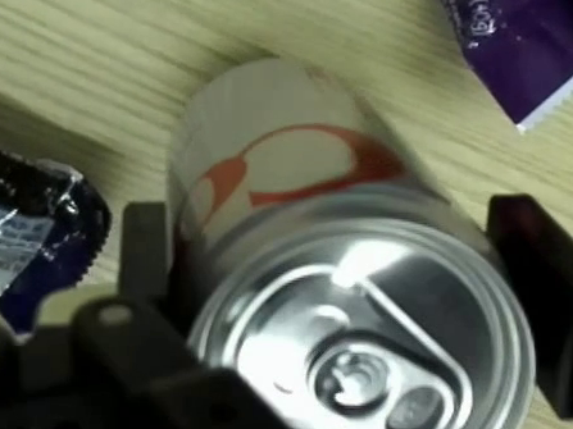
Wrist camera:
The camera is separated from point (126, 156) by 251 mm.
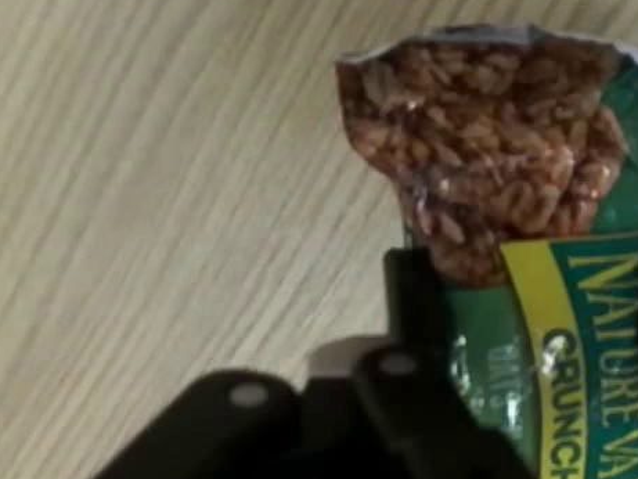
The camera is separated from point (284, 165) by 198 mm.
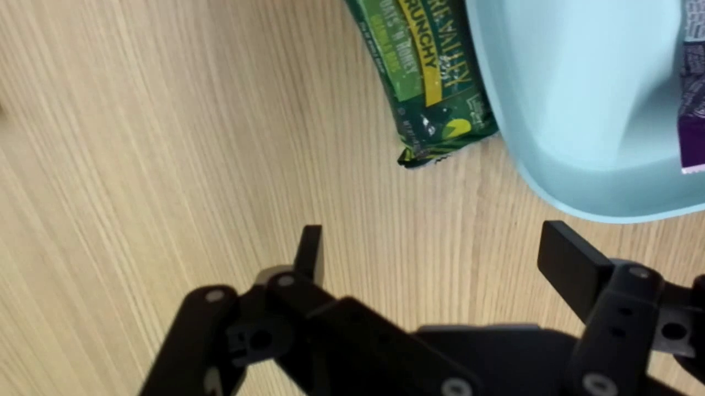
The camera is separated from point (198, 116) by 220 mm.
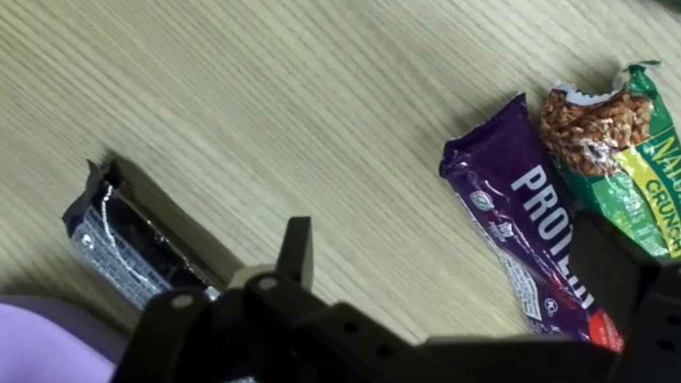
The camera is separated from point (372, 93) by 207 mm.
